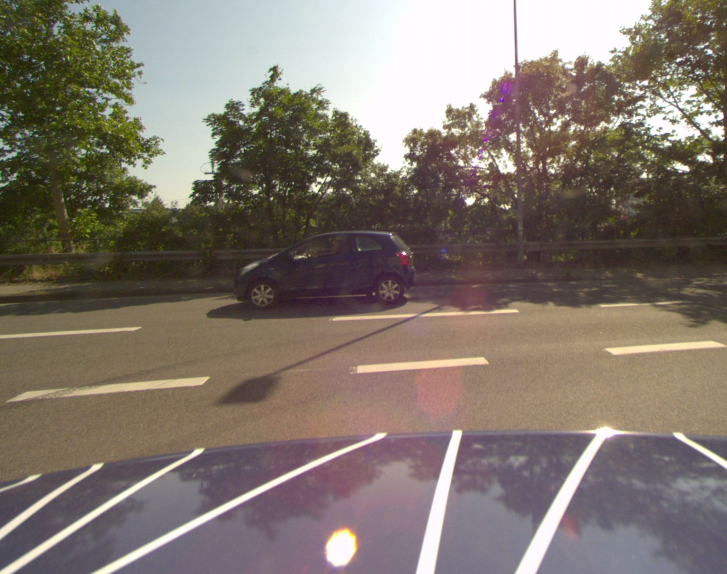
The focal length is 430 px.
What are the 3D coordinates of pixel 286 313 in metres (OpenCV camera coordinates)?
(-1.41, 0.49, 9.42)

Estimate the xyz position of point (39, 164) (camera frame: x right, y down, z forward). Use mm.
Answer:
(-11651, -4739, 18478)

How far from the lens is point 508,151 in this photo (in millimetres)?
15559

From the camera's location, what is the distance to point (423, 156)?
16509 millimetres

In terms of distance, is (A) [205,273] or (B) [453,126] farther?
(B) [453,126]

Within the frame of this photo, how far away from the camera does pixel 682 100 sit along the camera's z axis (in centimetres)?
1556

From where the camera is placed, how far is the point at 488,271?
43.0ft

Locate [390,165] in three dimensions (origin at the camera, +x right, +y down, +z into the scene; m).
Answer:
(1.02, -4.28, 15.00)

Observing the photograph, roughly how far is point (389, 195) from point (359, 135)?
3.15 m

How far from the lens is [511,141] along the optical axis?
1577cm

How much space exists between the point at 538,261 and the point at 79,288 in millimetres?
13833

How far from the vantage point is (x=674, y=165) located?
15931 mm

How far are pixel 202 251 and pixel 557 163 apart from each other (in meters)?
14.8

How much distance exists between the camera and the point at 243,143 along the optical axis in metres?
14.6

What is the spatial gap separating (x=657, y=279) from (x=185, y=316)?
1198 cm

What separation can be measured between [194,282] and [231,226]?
92.4 inches

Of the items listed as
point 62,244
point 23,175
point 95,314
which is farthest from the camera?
point 23,175

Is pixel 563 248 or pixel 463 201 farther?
pixel 463 201

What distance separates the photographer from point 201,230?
48.6 feet

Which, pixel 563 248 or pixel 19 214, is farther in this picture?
pixel 19 214

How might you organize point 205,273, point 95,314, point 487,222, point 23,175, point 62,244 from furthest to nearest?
point 23,175
point 62,244
point 487,222
point 205,273
point 95,314

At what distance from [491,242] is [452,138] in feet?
18.8

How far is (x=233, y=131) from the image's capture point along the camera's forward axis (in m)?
14.4
